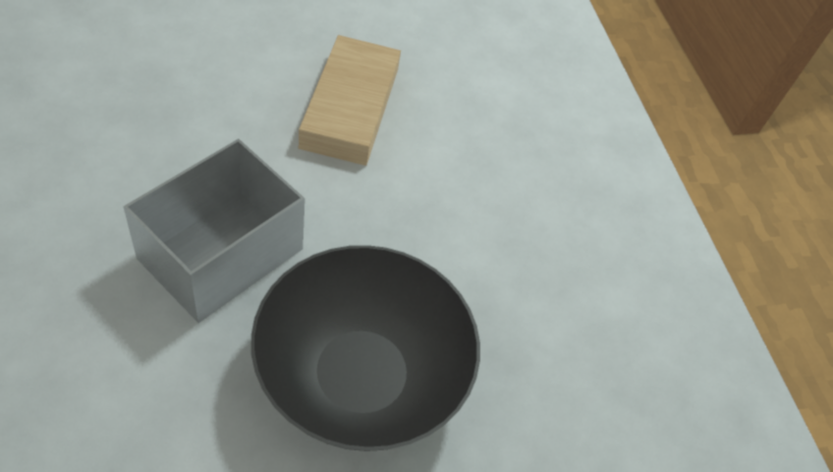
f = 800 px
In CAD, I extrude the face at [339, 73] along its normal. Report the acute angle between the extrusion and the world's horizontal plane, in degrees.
90 deg
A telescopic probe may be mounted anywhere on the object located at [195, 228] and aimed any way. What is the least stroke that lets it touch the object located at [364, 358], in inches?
1.5 inches
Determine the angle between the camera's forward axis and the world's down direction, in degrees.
37 deg
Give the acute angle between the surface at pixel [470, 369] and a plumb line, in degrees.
22 deg
